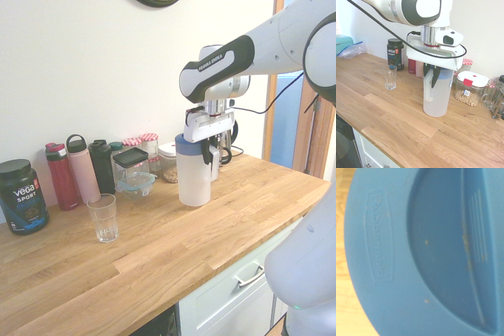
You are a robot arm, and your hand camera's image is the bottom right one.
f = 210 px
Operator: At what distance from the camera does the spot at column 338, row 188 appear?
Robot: 352 millimeters
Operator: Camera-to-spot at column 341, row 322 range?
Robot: 332 millimeters
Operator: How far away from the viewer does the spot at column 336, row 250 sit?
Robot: 343 millimeters
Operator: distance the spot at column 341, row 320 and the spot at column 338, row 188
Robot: 212 millimeters
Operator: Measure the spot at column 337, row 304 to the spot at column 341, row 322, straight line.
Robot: 28 millimeters
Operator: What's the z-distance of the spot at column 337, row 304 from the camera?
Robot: 335 millimeters
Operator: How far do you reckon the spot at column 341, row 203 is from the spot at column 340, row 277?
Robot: 119 millimeters
